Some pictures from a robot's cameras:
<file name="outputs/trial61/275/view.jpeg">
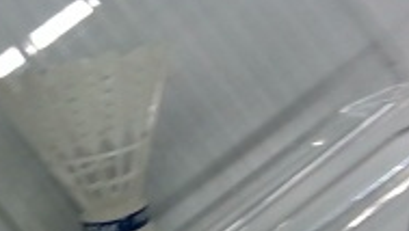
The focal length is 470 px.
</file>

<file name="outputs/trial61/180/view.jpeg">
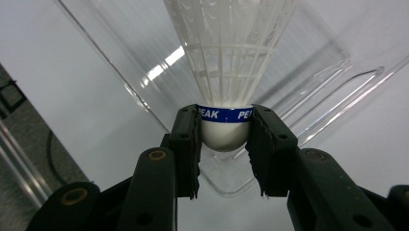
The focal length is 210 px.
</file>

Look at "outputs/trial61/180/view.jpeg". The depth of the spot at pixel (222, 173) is seven inches.
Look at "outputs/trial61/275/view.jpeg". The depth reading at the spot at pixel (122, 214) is seven inches.
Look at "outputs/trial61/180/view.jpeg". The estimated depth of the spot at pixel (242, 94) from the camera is four inches.
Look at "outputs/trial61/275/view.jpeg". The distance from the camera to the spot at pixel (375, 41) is eight inches.
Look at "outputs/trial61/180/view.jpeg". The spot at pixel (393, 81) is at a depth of seven inches.
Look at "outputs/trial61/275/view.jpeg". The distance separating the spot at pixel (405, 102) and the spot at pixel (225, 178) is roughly three inches.
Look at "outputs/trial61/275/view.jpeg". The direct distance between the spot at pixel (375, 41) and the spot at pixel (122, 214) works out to five inches.
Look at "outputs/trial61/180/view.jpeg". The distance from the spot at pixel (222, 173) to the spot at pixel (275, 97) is three inches.
